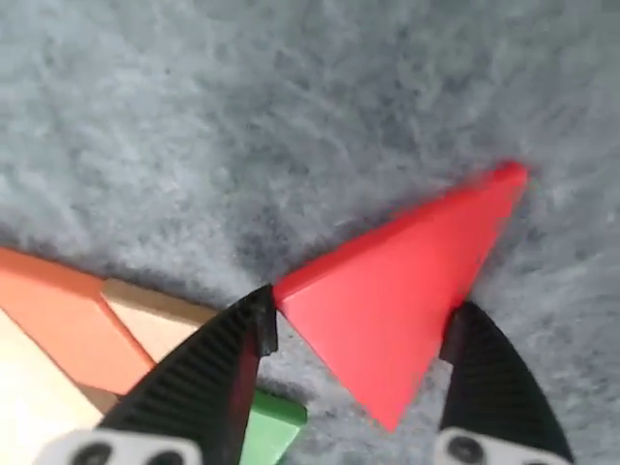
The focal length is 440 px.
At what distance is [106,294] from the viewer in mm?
117

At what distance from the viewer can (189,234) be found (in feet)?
0.381

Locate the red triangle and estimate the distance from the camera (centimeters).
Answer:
[407,281], 11.1 centimeters

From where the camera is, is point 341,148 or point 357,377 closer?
point 341,148

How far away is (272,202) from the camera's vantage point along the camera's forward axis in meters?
0.111

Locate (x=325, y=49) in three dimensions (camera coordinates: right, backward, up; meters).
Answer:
(0.001, -0.092, 0.039)

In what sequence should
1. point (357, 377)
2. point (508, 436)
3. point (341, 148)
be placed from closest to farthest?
1. point (508, 436)
2. point (341, 148)
3. point (357, 377)

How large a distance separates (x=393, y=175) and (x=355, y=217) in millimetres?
15

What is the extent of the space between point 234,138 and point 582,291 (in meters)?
0.101

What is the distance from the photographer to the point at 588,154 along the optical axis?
3.99 inches

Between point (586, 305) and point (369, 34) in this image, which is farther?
point (586, 305)

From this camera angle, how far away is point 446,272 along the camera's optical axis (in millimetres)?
111

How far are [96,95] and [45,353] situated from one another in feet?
0.253

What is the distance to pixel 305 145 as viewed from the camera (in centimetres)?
10.3

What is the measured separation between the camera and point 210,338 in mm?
102

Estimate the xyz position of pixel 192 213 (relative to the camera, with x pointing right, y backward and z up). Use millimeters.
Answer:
(-33, -113, 5)

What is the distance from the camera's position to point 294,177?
10.7cm
